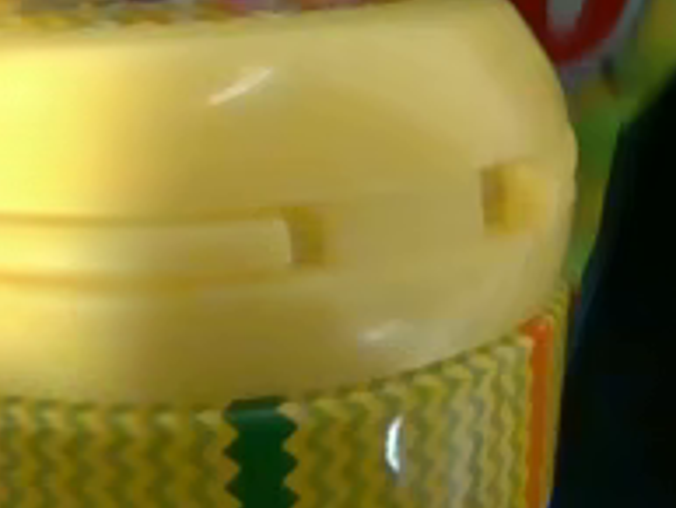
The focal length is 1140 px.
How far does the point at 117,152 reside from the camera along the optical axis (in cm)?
6.2

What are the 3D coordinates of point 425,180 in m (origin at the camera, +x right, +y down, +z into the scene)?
(0.005, -0.004, 0.067)

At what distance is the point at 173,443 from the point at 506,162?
26mm

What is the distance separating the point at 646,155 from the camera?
15.8cm

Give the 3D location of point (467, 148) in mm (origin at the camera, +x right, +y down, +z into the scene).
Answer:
(7, -6, 69)

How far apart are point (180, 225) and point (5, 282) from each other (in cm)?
1.0

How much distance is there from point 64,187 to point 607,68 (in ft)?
0.312

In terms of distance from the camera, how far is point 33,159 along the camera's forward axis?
0.062 m

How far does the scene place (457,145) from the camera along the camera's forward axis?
69mm

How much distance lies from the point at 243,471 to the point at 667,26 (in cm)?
10.1

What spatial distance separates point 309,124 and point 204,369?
0.049 feet

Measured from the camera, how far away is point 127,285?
6.1 centimetres

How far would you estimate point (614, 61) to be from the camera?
142 mm

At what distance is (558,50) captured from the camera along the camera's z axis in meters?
0.134

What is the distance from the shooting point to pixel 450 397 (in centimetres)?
6.9

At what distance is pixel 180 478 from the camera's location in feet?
0.208

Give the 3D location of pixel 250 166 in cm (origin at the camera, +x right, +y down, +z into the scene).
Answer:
(-0.5, -0.5, 6.3)
